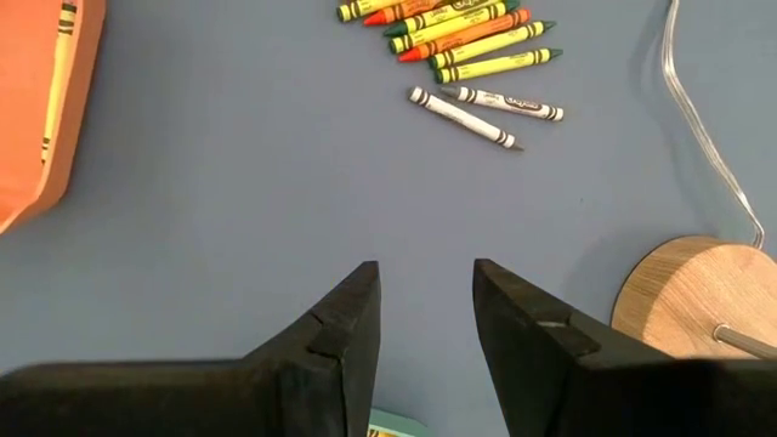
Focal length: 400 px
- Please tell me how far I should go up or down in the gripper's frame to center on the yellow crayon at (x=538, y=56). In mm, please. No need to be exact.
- up by 64 mm
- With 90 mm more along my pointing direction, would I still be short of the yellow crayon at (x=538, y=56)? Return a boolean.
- true
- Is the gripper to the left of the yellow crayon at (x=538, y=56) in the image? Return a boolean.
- true
